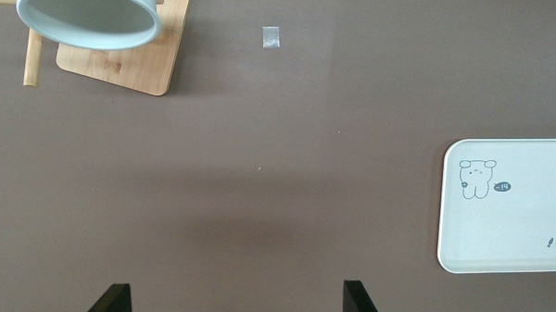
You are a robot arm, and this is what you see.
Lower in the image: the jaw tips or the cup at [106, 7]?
the jaw tips
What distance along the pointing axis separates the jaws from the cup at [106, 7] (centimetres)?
14.3 centimetres
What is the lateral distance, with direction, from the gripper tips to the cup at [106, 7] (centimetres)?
11.8 centimetres to the left
